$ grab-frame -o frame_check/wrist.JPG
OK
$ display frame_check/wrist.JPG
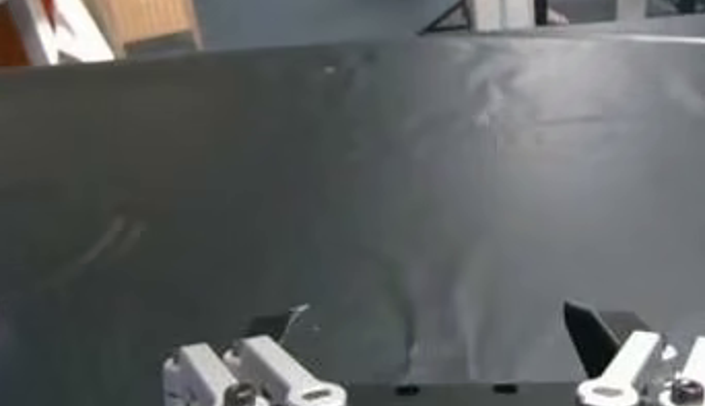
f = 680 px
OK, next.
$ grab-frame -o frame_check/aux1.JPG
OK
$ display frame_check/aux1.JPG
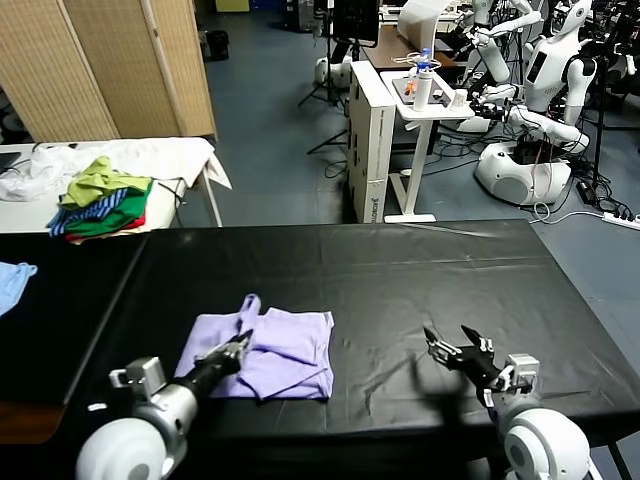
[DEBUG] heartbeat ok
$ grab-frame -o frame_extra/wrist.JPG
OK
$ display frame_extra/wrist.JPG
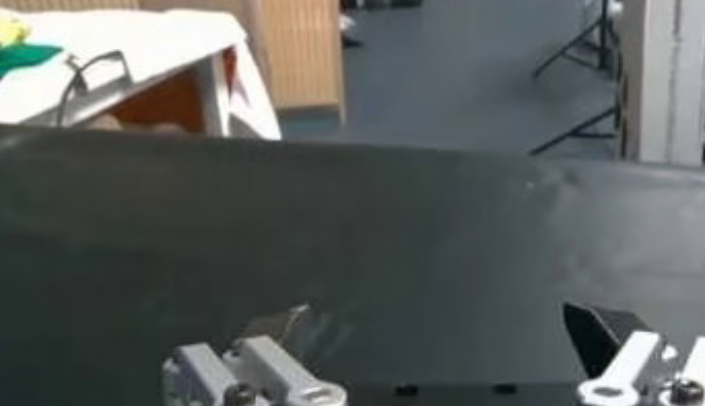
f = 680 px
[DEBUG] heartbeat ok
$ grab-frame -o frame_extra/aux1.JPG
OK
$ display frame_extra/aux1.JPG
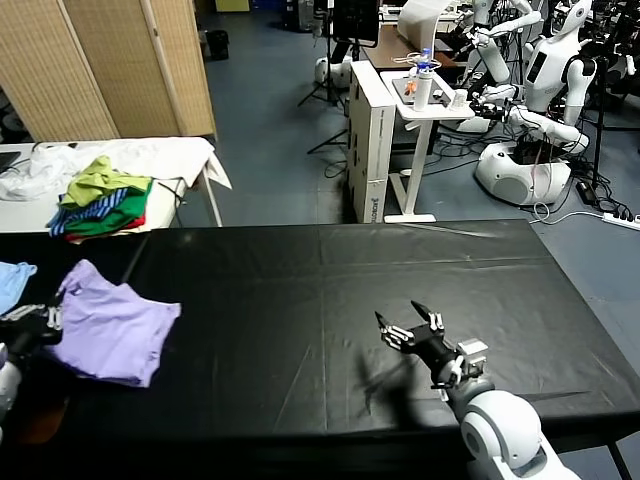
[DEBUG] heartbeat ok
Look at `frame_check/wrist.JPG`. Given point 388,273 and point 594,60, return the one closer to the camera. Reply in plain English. Comparing point 388,273 and point 594,60, the smaller distance from the camera belongs to point 388,273.
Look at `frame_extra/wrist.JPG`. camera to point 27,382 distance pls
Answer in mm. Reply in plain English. The scene depth at point 27,382 is 391 millimetres.
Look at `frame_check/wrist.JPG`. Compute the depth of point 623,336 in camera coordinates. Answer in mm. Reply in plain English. The scene depth at point 623,336 is 186 millimetres.
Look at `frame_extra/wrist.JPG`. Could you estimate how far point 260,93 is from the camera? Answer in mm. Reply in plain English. Point 260,93 lies at roughly 1362 millimetres from the camera.
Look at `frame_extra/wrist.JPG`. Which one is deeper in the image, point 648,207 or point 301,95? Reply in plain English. Of the pair point 301,95 and point 648,207, the one farther out is point 301,95.
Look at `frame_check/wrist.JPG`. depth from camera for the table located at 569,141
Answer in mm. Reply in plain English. The photo places the table located at 569,141 at a depth of 409 millimetres.
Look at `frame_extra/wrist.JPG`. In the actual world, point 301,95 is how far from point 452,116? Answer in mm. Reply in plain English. A straight line from point 301,95 to point 452,116 would be 642 millimetres long.
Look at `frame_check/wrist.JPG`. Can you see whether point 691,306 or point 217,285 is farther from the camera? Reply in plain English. Depth comparison of point 691,306 and point 217,285: the farther is point 217,285.
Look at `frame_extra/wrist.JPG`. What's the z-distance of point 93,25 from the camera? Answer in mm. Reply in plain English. The z-distance from the camera to point 93,25 is 1242 millimetres.
